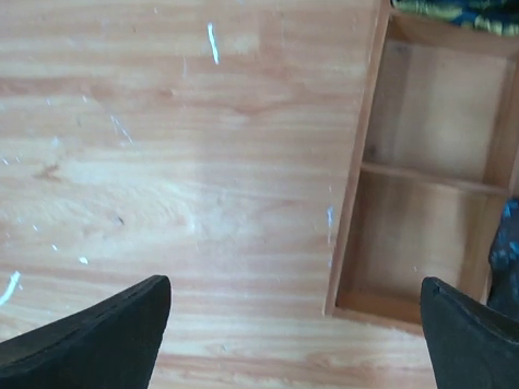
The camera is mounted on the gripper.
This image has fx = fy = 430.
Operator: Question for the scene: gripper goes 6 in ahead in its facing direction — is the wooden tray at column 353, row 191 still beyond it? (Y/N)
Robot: N
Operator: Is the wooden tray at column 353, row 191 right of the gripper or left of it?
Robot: right
